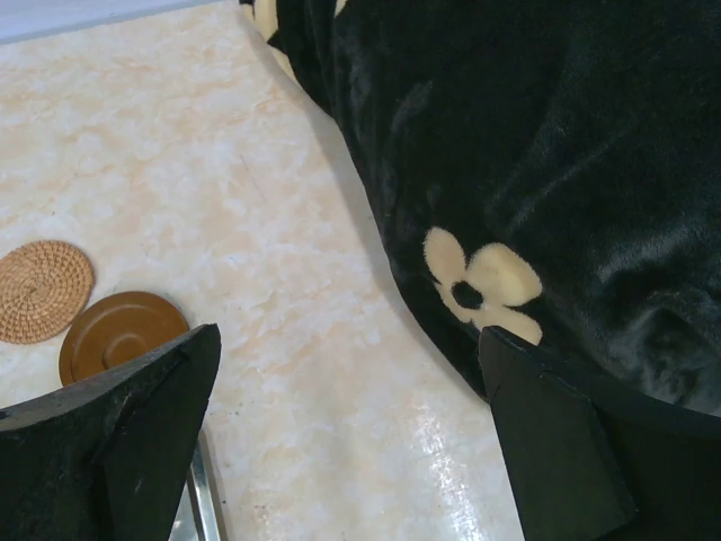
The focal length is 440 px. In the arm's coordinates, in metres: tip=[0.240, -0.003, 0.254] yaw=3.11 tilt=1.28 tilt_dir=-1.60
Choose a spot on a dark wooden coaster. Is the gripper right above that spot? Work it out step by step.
Dark wooden coaster: pixel (128, 324)
Going straight down, the gripper lands at: (350, 413)
Error right in the picture ≈ -0.195 m
Error up in the picture ≈ 0.073 m
Picture right, in the arm's axes = (cos(yaw), sin(yaw)) = (cos(3.11), sin(3.11)) = (-1.000, 0.032)
Picture up, in the arm's axes = (-sin(yaw), cos(yaw)) = (-0.032, -1.000)
Move = error right × picture right + error up × picture up = -0.195 × (-1.000, 0.032) + 0.073 × (-0.032, -1.000) = (0.193, -0.079) m
New position = tip + move = (0.240, -0.003) + (0.193, -0.079) = (0.433, -0.082) m
Length of the move = √(0.193² + (-0.079)²) = 0.209 m
Lined up (within 0.02 m)? 0.209 ≥ 0.02, so no
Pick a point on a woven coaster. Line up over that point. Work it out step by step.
Woven coaster: pixel (46, 276)
Going straight down, the gripper lands at: (350, 413)
Error right in the picture ≈ -0.281 m
Error up in the picture ≈ 0.117 m
Picture right, in the arm's axes = (cos(yaw), sin(yaw)) = (cos(3.11), sin(3.11)) = (-1.000, 0.032)
Picture up, in the arm's axes = (-sin(yaw), cos(yaw)) = (-0.032, -1.000)
Move = error right × picture right + error up × picture up = -0.281 × (-1.000, 0.032) + 0.117 × (-0.032, -1.000) = (0.277, -0.126) m
New position = tip + move = (0.240, -0.003) + (0.277, -0.126) = (0.517, -0.129) m
Length of the move = √(0.277² + (-0.126)²) = 0.304 m
Lined up already (within 0.02 m)? 0.304 ≥ 0.02, so no
